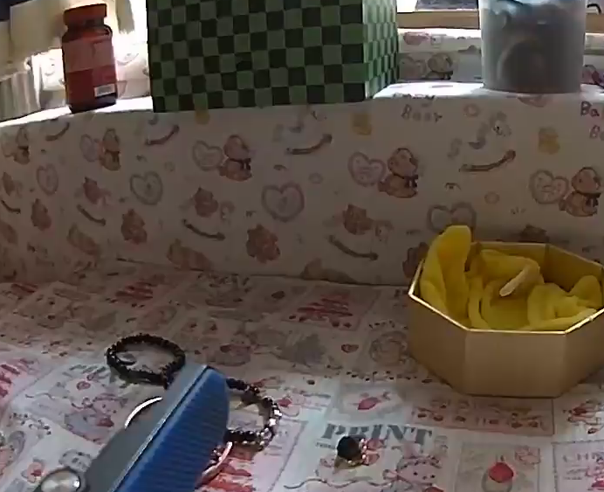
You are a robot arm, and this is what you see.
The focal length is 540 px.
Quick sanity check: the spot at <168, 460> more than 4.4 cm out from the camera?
yes
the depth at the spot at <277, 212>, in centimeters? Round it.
42 cm
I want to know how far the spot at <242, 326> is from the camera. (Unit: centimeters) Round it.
36 cm
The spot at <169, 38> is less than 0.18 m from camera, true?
no
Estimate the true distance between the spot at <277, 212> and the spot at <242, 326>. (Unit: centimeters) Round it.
10 cm
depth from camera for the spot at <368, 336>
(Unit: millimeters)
330 mm
